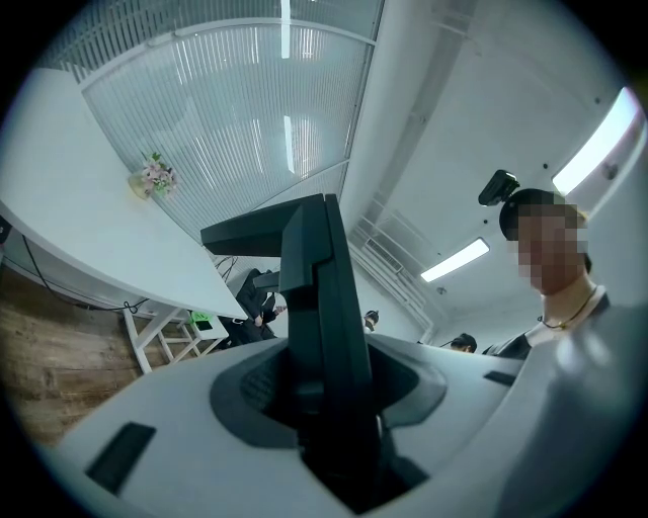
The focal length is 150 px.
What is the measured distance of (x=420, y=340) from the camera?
2551 millimetres

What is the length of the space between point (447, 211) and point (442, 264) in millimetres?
777

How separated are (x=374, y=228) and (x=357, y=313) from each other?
330.0cm

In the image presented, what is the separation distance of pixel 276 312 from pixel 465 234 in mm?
2786

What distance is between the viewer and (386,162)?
6.684 feet

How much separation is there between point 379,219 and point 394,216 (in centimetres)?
38.9

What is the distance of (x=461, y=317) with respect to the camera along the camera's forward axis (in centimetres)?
238.7

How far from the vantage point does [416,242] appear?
259.5 centimetres

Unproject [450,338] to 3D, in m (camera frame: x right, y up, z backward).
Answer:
(2.434, -1.538, -2.255)

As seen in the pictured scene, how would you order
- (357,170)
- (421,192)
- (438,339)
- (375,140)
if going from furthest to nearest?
(438,339) → (421,192) → (357,170) → (375,140)

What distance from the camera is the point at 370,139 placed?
4.371 ft

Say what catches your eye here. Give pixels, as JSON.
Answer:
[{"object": "telephone", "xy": [318, 293]}]

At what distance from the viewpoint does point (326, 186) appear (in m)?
1.521

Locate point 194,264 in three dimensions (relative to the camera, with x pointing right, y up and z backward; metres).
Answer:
(-0.611, -0.027, -0.599)

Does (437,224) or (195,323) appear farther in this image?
(437,224)

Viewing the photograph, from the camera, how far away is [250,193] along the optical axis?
0.943 meters

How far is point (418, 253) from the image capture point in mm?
2720

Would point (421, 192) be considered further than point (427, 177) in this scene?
Yes
